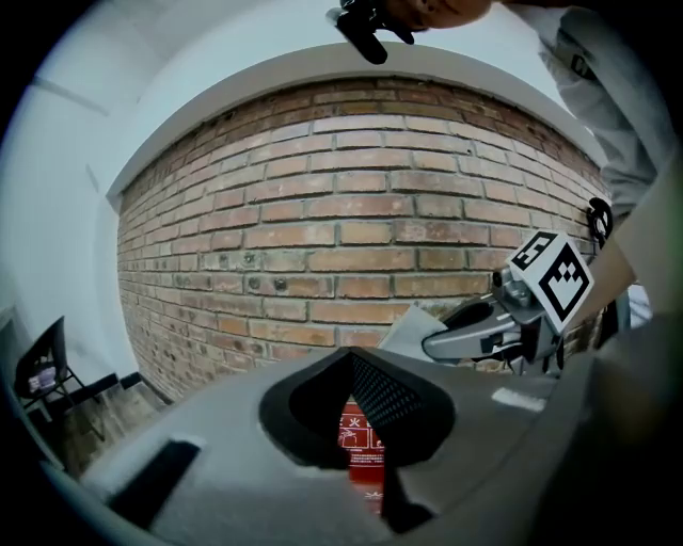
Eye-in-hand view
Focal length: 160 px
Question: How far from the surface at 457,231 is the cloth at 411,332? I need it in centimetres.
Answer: 27.4cm

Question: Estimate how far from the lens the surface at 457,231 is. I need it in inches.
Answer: 12.4in

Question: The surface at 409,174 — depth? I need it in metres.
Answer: 0.320m

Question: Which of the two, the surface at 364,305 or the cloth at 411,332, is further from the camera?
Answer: the surface at 364,305

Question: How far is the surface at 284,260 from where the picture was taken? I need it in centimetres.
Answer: 36.3cm

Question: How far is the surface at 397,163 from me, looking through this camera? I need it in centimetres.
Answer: 32.1cm

